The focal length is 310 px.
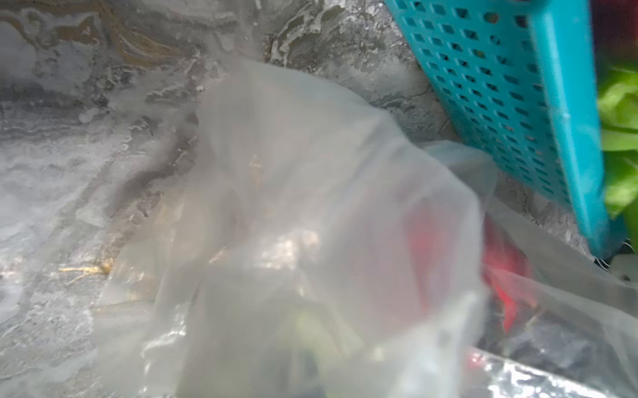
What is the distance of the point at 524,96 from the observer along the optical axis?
0.14 meters

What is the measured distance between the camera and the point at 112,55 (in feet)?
0.37

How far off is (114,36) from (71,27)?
0.52 inches

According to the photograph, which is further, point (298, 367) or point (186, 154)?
point (186, 154)

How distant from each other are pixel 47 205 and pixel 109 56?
2.43 inches

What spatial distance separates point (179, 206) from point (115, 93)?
2.10 inches

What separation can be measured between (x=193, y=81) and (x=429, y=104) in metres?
0.16

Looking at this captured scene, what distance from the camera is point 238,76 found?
0.14 metres

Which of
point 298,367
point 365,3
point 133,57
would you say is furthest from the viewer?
point 365,3

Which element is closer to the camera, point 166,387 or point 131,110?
point 131,110

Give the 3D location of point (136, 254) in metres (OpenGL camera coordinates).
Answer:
(-0.088, -0.025, -0.141)

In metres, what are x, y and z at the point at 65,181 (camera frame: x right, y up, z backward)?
(-0.103, 0.007, -0.117)

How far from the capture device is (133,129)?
125mm

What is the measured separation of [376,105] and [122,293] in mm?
172

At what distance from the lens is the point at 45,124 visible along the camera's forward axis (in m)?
0.11

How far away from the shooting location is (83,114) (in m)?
0.11

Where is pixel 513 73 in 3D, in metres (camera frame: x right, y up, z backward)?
(0.077, 0.047, -0.126)

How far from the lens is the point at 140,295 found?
146 mm

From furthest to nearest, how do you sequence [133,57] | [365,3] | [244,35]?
[365,3] > [244,35] > [133,57]

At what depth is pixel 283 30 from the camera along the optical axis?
147 mm

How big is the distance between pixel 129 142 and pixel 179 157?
0.83 inches

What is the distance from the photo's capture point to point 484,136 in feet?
0.67
